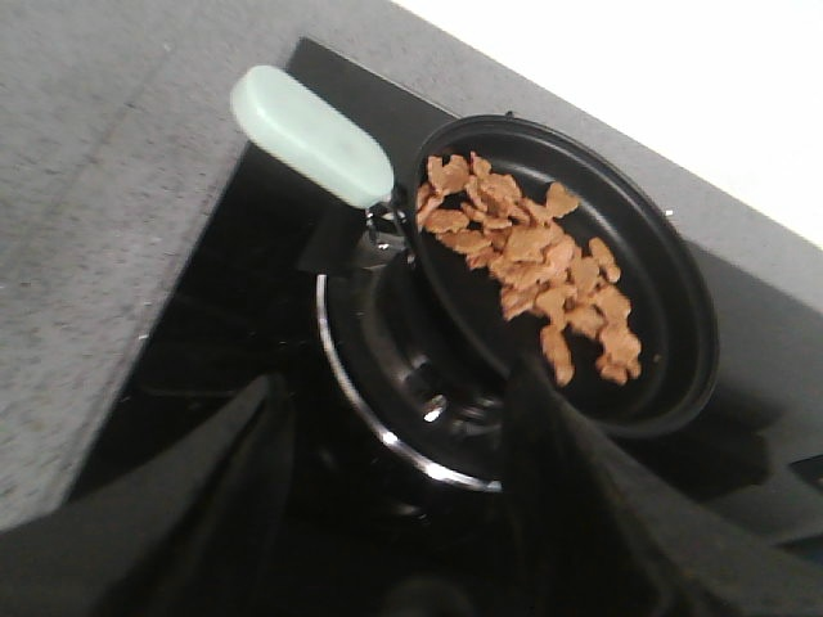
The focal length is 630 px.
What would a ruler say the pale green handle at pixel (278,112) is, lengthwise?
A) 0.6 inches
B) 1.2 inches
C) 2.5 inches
C)
